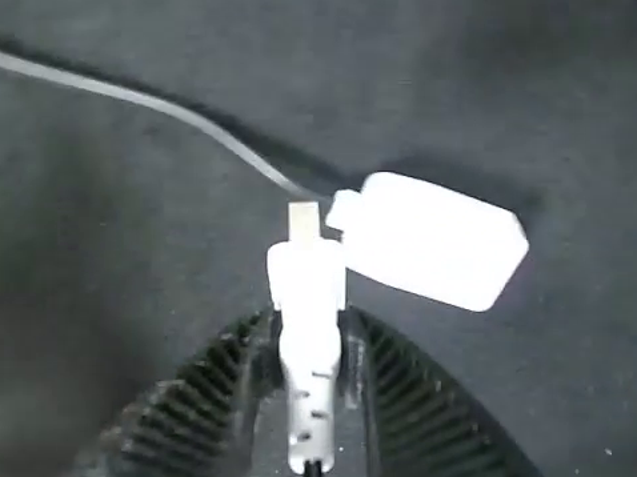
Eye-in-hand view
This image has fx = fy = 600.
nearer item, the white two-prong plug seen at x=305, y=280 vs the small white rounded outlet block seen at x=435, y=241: The white two-prong plug.
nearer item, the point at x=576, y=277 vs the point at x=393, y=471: The point at x=393, y=471.
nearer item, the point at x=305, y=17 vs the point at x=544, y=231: The point at x=305, y=17.
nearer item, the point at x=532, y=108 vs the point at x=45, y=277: The point at x=532, y=108.
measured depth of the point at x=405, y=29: 16.3 cm.
